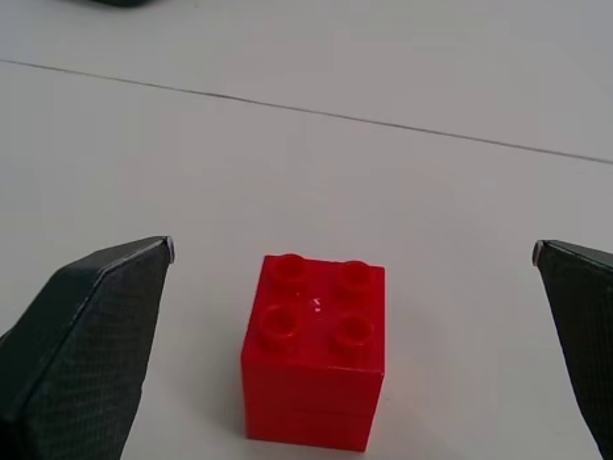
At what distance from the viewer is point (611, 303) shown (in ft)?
0.24

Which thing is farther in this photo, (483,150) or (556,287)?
(483,150)

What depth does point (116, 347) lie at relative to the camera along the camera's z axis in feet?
0.24

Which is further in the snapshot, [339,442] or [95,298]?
[339,442]

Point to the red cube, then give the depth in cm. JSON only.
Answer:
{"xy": [314, 351], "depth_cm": 11.4}

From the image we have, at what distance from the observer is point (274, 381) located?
0.12 meters

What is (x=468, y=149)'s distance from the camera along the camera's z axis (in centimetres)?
23.5

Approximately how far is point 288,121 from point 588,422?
19.1 cm

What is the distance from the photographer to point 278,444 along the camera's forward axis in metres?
0.13

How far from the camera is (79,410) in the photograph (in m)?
0.06

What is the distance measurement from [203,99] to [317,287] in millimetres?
160

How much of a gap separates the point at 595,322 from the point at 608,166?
0.18 meters

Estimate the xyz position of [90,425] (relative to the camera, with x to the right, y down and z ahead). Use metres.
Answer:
(-0.027, 0.025, 0.067)

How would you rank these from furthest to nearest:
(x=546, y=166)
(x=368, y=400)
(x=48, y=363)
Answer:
1. (x=546, y=166)
2. (x=368, y=400)
3. (x=48, y=363)

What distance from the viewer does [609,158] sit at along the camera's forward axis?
9.28 inches

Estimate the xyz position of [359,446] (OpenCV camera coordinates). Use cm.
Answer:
(1.3, 5.3, 12.8)

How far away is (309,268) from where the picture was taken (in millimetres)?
130

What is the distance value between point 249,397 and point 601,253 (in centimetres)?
7.9
